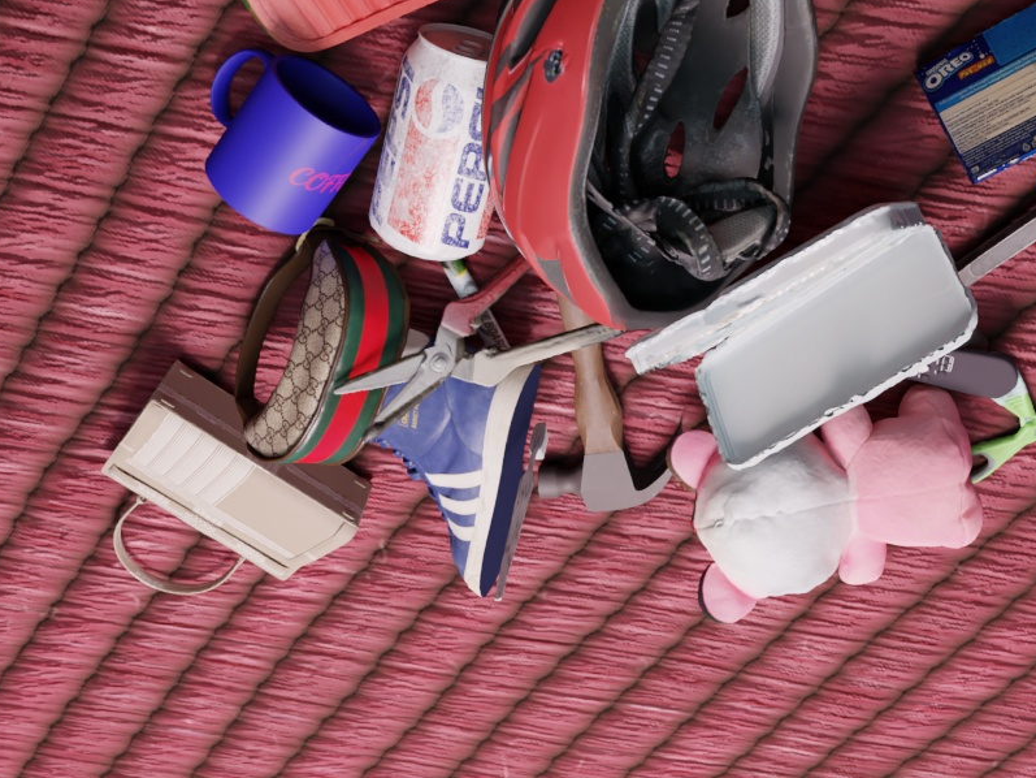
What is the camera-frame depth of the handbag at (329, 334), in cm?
80.6
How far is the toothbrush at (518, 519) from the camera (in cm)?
79.6
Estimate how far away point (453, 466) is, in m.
0.828
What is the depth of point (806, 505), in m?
0.809
